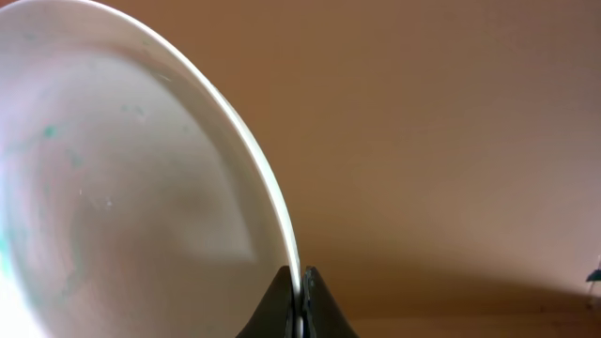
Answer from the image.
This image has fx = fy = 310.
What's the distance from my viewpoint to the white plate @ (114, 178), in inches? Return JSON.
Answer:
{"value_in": 5}
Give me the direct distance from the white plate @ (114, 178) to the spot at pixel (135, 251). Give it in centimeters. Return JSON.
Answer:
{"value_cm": 3}
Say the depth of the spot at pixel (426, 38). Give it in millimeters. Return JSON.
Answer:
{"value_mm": 410}
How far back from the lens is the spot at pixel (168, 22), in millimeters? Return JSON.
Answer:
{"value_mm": 432}
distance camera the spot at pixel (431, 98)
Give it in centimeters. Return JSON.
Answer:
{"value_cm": 46}
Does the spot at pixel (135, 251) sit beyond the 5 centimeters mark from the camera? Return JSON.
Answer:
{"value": true}
